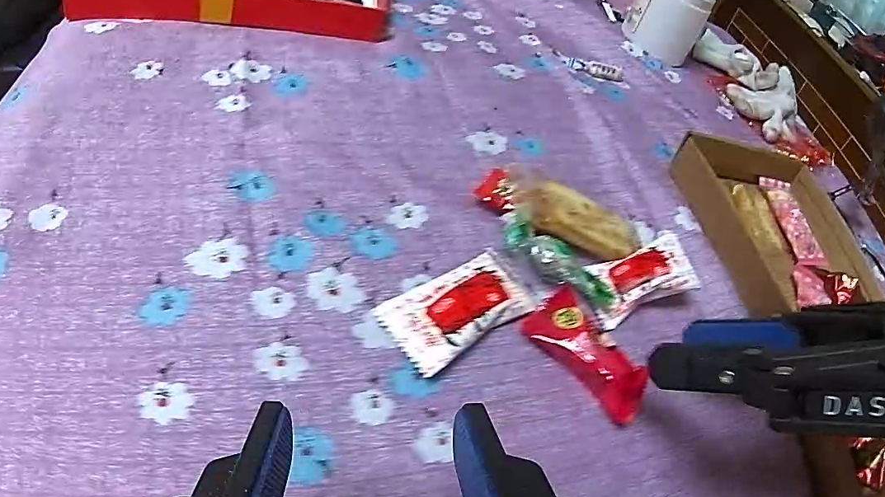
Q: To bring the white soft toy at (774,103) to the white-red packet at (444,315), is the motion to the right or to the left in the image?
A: left
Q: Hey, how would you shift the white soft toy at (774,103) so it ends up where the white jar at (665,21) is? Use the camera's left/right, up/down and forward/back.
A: left: 168 mm; up: 68 mm; back: 8 mm
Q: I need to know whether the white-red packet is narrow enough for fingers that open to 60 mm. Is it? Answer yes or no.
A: yes
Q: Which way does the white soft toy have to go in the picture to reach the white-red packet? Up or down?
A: down
